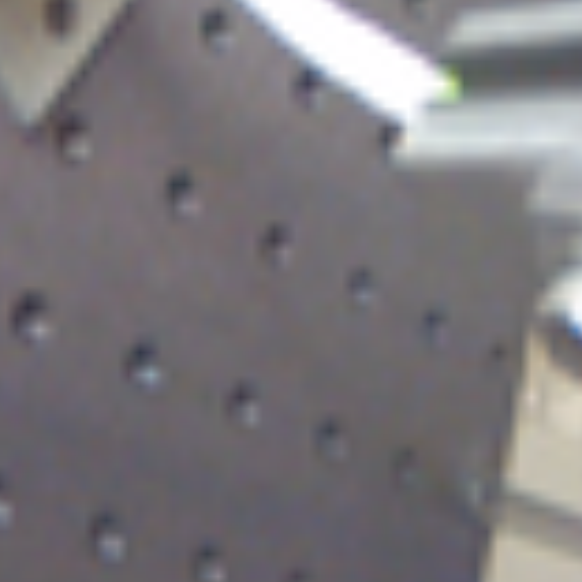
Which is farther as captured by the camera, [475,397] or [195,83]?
[475,397]

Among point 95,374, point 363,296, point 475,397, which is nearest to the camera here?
point 95,374

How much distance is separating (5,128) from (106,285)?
0.095ft

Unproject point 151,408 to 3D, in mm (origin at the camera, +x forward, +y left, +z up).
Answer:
(217, 26, -16)

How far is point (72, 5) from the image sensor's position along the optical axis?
0.650 feet

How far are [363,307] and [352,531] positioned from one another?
37 mm

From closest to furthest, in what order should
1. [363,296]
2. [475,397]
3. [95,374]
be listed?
[95,374]
[363,296]
[475,397]

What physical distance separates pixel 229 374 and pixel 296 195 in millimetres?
31

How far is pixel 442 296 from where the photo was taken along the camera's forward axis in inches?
10.53

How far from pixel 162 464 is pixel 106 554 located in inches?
0.65

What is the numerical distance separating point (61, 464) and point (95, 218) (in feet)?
0.11

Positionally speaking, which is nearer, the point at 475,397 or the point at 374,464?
the point at 374,464

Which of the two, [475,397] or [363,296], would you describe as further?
[475,397]

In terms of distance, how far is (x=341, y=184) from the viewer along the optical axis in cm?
24.5

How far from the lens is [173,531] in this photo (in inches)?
8.76

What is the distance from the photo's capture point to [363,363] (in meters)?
0.25

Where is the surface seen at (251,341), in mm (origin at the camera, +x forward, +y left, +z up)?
(232, 8, -7)

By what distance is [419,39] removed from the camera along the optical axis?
0.845 feet

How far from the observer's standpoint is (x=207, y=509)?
0.23 meters

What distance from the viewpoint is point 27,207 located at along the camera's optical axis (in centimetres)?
19.7

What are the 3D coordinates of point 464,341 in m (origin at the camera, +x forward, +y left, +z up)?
(0.274, -0.040, -0.009)

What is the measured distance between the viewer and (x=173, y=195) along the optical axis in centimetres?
22.4
